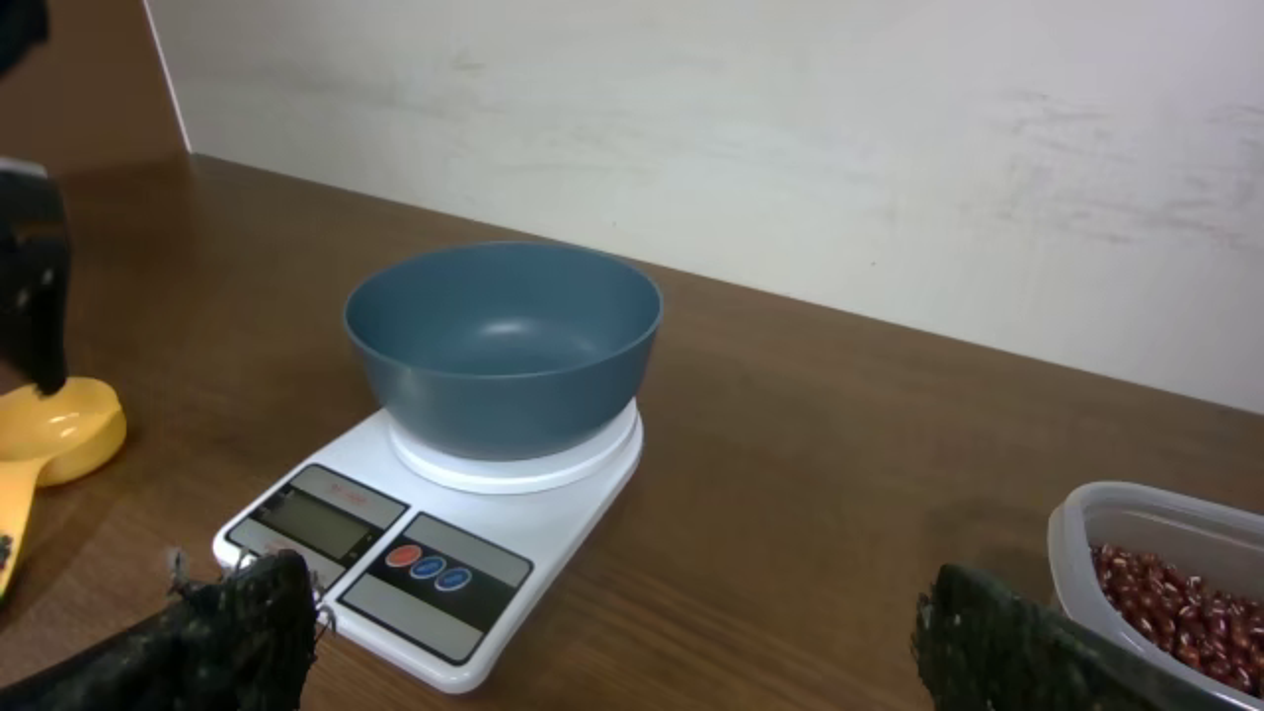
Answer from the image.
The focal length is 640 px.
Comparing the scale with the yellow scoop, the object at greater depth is the yellow scoop.
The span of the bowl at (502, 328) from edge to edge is 0.133 m.
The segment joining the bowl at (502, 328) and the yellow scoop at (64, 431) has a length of 0.252 m.
